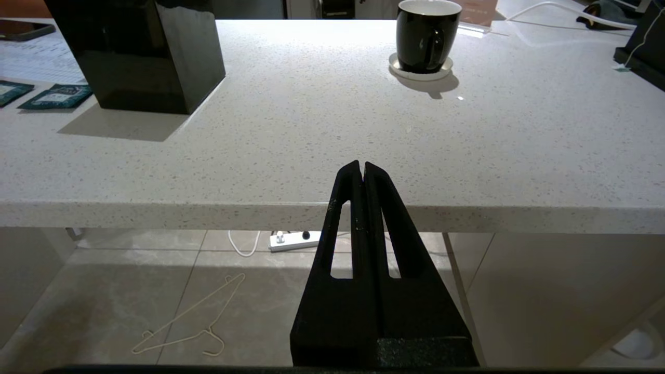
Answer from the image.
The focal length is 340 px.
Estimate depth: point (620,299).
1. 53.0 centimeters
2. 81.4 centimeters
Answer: 1
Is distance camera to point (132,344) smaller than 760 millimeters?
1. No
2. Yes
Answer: 1
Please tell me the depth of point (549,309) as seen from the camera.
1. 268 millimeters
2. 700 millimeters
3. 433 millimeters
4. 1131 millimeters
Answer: 2
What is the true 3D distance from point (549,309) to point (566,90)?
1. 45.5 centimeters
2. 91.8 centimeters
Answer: 1
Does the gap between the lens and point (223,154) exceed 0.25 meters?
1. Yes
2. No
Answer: 1
